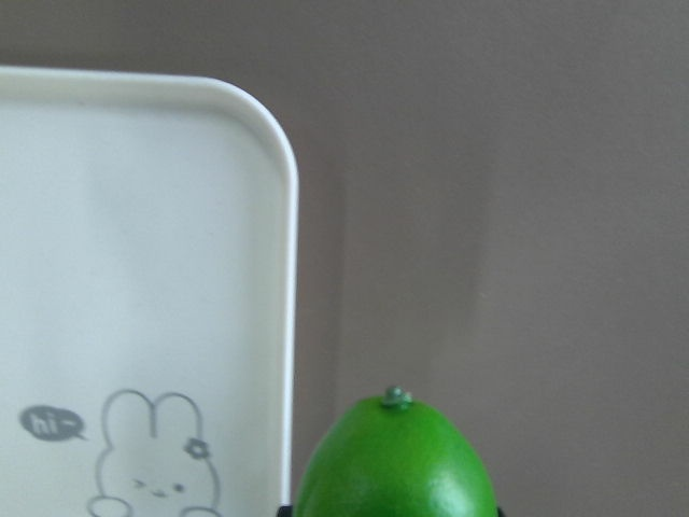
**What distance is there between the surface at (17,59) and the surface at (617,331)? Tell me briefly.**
Close to 24.8 centimeters.

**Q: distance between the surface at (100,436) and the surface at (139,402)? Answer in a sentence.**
It comes to 2.5 centimeters.

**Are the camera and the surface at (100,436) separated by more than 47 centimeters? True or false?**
false

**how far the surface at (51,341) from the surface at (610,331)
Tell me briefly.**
Roughly 22.3 centimeters.

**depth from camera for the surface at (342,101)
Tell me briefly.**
18.0 centimeters or so.

